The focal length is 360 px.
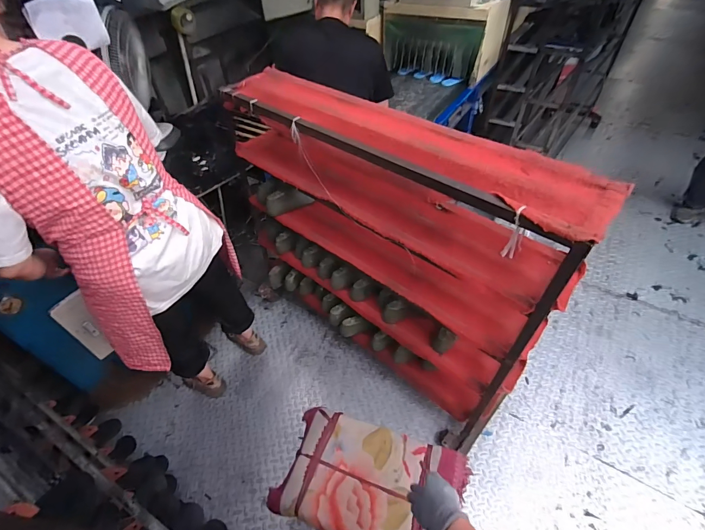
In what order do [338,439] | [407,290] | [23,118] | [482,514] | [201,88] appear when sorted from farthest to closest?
[201,88], [482,514], [407,290], [338,439], [23,118]

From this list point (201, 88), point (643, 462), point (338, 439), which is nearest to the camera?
point (338, 439)

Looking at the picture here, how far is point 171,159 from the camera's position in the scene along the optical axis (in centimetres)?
169.7

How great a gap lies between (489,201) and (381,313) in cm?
69.4

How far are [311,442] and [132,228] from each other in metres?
0.744

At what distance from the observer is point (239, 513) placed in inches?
50.16

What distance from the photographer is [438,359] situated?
4.096ft

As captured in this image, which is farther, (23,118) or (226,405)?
(226,405)

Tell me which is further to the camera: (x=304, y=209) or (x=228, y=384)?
(x=228, y=384)

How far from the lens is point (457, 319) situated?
1.097 metres

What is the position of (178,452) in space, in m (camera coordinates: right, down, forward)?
(-0.708, 0.762, 1.399)

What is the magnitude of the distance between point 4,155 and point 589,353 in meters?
2.176

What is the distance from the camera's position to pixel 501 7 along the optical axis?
6.709 feet

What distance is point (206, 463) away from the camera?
138.4cm

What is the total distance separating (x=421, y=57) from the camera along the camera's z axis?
2183 millimetres

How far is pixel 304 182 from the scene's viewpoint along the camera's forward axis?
1178 millimetres

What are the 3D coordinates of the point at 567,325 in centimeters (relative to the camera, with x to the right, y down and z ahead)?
(106.6, 30.8, 182.4)

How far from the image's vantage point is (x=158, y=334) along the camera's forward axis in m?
1.026

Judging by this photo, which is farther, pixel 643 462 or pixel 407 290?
pixel 643 462

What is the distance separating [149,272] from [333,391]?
3.218ft

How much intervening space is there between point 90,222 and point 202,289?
0.545 metres

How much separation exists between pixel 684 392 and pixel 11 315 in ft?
8.788

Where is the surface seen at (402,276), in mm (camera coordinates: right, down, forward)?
(157, 39, 1155)
